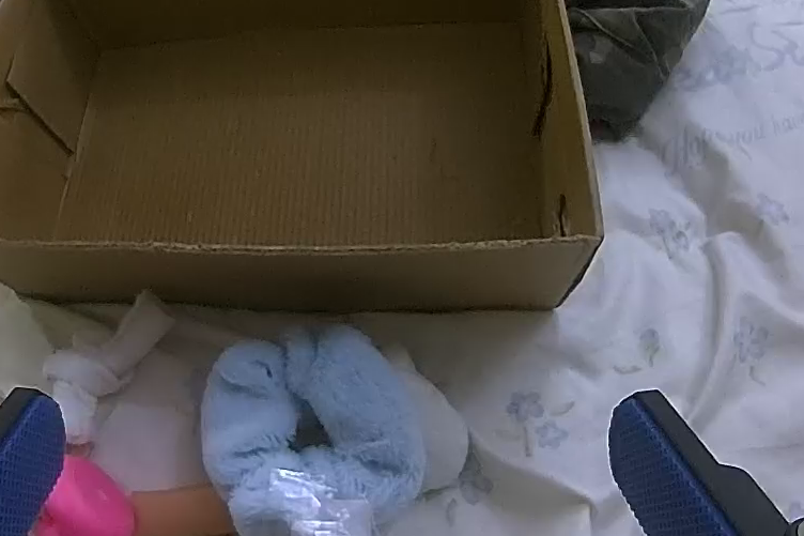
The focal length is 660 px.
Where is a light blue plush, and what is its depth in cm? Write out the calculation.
Position in the image: (331, 373)
Edge pixels: (202, 449), (416, 412)
Span in pixels = √((416 - 202)² + (449 - 412)²) = 217 px
True span ≈ 8.2 cm
Distance = focal length × true span / span in pixels = 660 × 8.2 / 217 = 24.9 cm
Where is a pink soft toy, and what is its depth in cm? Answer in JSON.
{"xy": [81, 527], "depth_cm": 22.0}
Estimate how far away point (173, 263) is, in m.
0.250
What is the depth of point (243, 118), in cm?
37.6
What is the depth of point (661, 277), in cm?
30.2
